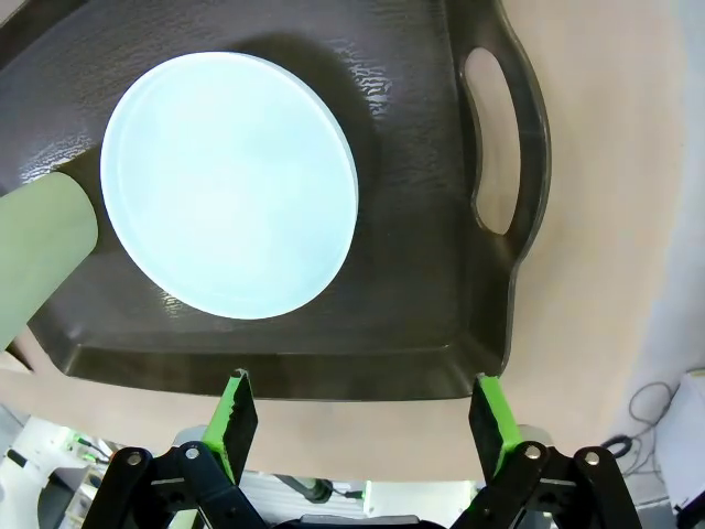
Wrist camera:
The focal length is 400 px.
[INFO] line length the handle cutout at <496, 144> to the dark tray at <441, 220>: 0.05 metres
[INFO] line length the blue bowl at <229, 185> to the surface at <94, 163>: 0.13 metres
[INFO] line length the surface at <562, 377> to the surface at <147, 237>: 0.27 metres
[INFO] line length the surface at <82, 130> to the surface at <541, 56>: 0.25 metres
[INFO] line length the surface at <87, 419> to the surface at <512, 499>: 0.52 metres
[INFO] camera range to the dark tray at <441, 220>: 0.20 metres
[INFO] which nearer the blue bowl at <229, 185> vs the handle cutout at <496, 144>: the blue bowl
